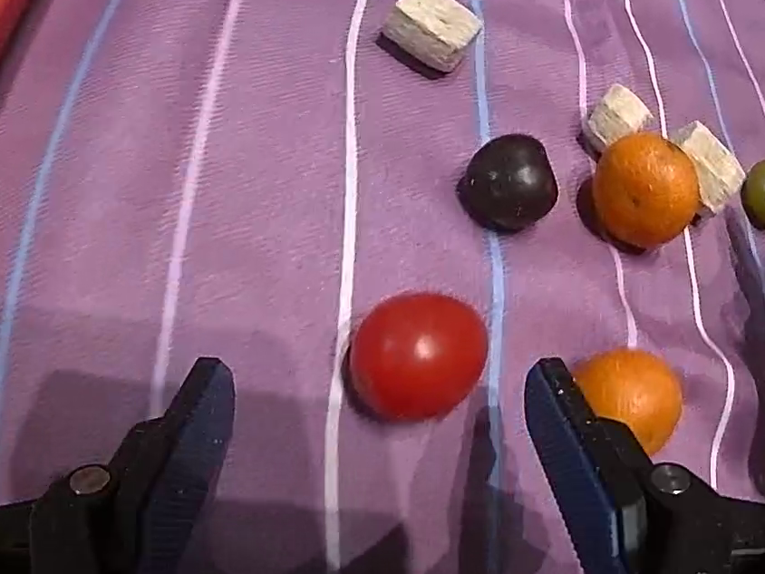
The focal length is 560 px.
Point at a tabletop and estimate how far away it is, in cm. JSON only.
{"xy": [219, 120], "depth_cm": 15.5}
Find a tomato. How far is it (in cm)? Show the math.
Location: (418, 355)
Edge pixels: (347, 358), (486, 358)
Span in the image = 486 - 347 = 139 px
Physical span ≈ 3.2 cm
Depth = focal length × physical span / span in the image = 560 × 3.2 / 139 = 12.9 cm
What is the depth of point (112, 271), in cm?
13.1
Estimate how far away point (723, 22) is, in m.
0.26
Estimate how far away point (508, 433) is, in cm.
13.9
